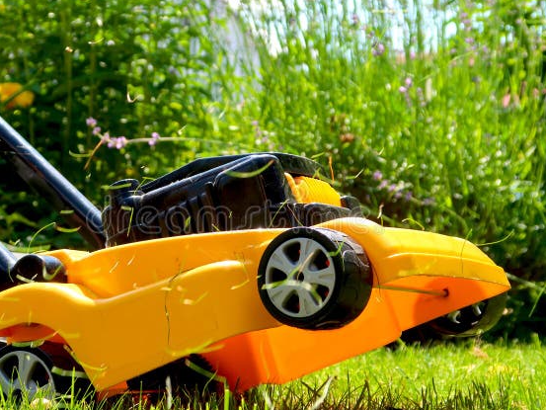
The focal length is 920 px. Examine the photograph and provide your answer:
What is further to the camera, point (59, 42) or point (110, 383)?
point (59, 42)

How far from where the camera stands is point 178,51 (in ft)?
10.8

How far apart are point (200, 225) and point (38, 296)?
32 cm

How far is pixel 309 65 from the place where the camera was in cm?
302

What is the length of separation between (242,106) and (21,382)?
5.80 ft

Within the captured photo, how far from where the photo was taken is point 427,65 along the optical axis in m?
3.03

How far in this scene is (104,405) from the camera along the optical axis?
67.1 inches

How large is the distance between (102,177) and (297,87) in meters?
0.75

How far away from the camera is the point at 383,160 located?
9.44 feet

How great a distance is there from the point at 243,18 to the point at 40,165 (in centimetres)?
120

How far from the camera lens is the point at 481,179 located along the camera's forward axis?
3.00 m

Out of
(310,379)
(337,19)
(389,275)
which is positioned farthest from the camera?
(337,19)

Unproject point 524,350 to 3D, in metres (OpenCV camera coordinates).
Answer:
(0.77, 0.45, 2.86)

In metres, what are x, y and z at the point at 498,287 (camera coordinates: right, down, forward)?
(0.41, 0.15, 1.71)

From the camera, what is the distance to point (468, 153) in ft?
9.85

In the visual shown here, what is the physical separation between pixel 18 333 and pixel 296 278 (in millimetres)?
607

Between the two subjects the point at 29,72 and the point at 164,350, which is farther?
the point at 29,72

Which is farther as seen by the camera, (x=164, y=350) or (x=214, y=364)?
(x=214, y=364)

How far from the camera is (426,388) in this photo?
6.68ft

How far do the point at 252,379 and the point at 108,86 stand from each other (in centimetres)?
177

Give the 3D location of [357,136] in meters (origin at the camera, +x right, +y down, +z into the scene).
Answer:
(0.27, -0.22, 2.93)

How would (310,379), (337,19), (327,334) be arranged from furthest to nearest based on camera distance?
(337,19) > (310,379) > (327,334)

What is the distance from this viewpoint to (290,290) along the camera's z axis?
138 centimetres
